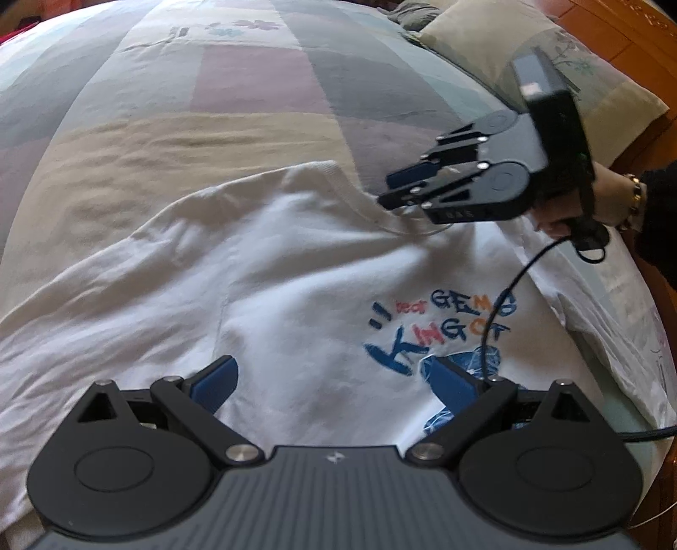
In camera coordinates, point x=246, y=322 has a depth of 0.210 metres.
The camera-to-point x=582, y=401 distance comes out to 0.068 metres.
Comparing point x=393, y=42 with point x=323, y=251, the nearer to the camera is point x=323, y=251.
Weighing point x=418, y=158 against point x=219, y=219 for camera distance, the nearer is point x=219, y=219.
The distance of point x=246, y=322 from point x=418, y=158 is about 0.285 metres.
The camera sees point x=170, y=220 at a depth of 0.228 metres.
